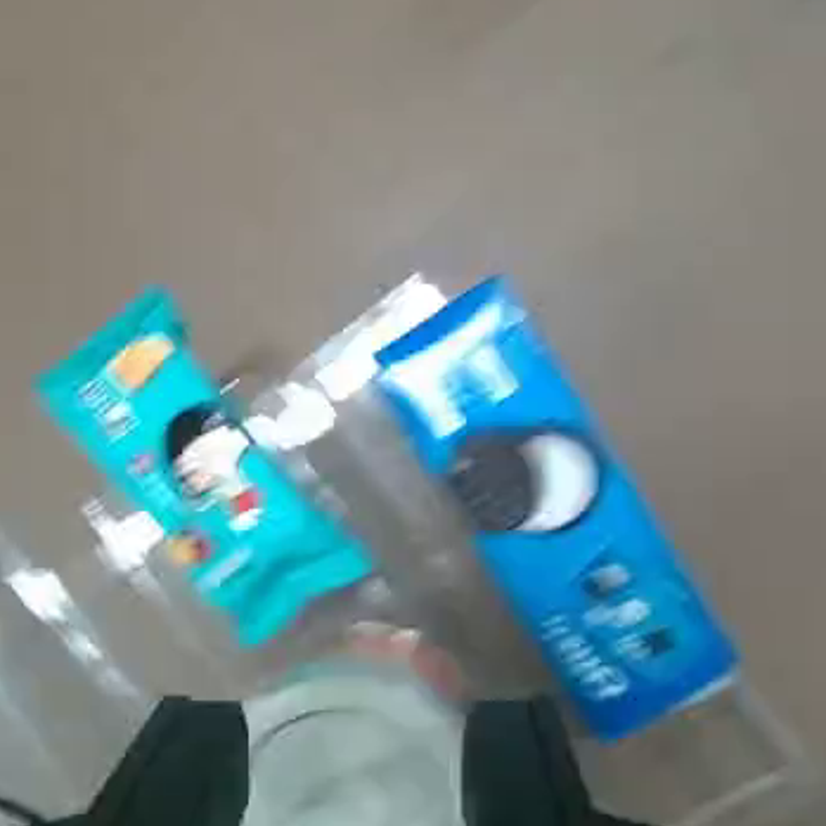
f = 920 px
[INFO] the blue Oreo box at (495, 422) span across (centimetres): 6.2
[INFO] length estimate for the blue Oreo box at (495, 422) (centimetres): 17.3
